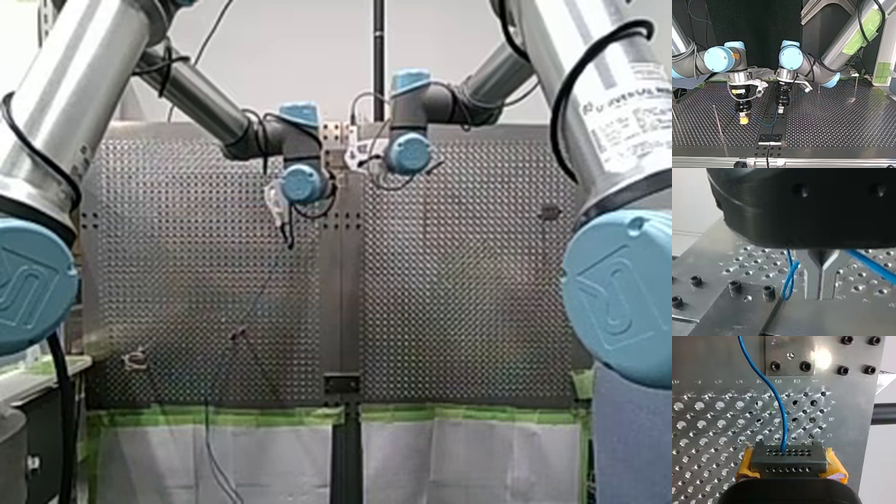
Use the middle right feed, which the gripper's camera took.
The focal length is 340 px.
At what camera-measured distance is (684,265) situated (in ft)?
1.10

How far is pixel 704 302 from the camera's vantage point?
0.929ft

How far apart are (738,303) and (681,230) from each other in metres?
1.67

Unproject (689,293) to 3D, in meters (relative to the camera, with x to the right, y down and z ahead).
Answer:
(-0.081, 0.036, 0.297)

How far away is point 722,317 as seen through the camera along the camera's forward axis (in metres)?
0.26

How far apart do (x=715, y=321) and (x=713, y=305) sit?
0.02 m

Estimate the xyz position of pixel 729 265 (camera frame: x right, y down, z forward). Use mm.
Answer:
(-52, 13, 330)

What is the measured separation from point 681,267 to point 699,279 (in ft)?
0.13

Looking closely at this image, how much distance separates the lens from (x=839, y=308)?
264 millimetres

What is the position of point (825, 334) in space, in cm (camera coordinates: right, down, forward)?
(3.0, 5.9, 24.1)

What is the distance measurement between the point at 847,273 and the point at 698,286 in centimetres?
13.2

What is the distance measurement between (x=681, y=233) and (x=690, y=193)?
10.18 inches

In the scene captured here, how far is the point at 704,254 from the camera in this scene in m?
0.35

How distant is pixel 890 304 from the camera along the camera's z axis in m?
0.26

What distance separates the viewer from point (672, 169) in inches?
65.75

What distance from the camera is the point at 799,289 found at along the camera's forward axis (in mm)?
288

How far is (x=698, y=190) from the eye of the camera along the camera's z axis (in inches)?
66.14

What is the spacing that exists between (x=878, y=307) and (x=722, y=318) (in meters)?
0.12

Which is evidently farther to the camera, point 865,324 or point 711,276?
point 711,276

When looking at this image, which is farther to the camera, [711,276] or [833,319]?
[711,276]
